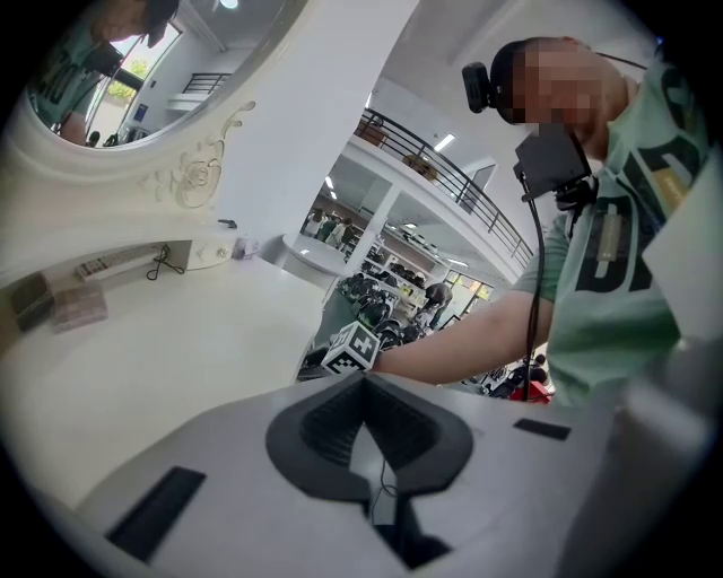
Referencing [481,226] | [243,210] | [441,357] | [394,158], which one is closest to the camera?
[441,357]

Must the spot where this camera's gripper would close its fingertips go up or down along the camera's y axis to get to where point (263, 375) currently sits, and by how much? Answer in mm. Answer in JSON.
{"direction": "down", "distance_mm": 67}

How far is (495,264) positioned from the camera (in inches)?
153.83

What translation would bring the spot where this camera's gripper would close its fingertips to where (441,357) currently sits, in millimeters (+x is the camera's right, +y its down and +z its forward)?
(131, 67, 163)

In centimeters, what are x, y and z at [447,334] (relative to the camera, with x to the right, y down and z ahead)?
(15.7, 8.4, 28.8)

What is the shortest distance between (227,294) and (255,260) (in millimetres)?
257

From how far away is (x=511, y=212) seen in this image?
3.643m

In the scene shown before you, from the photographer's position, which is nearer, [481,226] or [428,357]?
[428,357]

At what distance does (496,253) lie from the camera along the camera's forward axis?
3774mm

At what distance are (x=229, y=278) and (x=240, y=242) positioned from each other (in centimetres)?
14.2

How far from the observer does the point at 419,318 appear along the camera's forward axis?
2623mm

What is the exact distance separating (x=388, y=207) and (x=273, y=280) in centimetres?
336.1

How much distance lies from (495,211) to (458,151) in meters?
2.006

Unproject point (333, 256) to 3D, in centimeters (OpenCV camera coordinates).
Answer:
(-25.0, -28.7, 148.2)

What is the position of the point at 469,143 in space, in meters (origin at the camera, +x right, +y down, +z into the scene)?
(2.968, -4.033, 3.393)

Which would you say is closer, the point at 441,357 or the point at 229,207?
the point at 441,357

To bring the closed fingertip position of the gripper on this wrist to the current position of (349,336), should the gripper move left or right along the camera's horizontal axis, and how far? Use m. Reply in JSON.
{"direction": "left", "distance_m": 0.029}

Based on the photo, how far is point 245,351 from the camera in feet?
0.724

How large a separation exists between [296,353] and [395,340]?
4.746ft

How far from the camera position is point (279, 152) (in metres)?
0.542

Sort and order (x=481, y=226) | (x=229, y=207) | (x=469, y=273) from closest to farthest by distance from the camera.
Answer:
1. (x=229, y=207)
2. (x=481, y=226)
3. (x=469, y=273)

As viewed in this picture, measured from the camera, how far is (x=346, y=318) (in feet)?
7.683

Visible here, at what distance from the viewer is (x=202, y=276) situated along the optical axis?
295 millimetres

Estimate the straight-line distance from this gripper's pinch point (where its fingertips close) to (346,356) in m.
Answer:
0.173

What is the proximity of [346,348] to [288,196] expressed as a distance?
3.313ft

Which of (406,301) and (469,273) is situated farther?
(469,273)

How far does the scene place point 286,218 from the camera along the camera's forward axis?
1088mm
